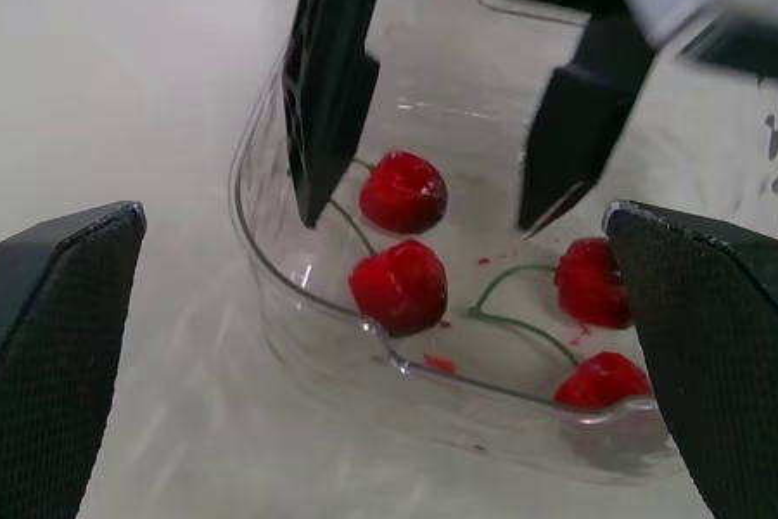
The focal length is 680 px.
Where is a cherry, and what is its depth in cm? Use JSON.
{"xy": [403, 198], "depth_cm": 23.2}
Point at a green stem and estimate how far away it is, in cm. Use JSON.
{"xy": [365, 243], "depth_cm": 24.4}
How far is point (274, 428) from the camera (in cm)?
20.2
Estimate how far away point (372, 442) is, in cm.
20.0
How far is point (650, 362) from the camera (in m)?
0.09
